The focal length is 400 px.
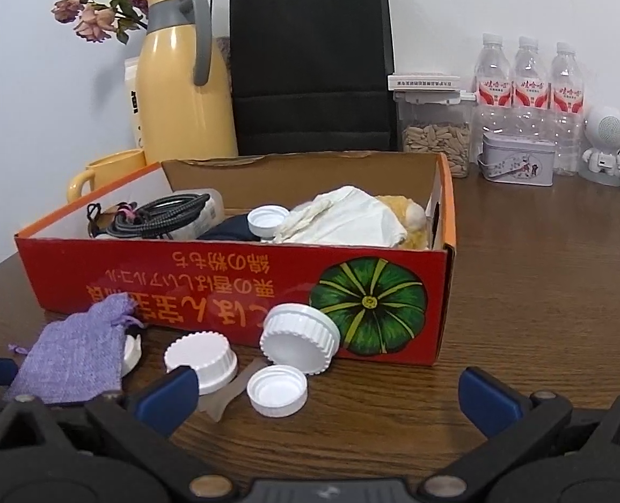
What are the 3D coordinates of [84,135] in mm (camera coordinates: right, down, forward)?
(-582, -305, 882)

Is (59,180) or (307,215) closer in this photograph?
(307,215)

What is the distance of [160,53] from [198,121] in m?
0.116

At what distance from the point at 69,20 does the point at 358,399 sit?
2.752 ft

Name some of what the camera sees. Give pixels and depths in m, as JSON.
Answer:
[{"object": "worktop", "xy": [570, 318], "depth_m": 0.226}]

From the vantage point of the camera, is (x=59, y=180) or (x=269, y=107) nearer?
(x=269, y=107)

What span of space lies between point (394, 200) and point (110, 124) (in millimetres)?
833

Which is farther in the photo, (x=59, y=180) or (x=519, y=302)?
(x=59, y=180)

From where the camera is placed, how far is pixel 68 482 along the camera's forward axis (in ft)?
0.158

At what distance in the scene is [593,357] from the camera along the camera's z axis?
7.42 inches

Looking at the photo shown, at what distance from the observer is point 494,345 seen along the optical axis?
21.4 cm

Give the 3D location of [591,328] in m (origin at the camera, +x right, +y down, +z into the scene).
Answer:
(0.186, 0.049, 0.213)

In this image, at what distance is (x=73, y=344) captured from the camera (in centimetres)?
22.8

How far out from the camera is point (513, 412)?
87mm

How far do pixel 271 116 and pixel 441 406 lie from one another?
21.29 inches

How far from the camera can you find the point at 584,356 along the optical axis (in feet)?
0.625

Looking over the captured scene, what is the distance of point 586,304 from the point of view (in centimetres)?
23.7

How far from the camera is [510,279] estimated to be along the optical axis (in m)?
0.281
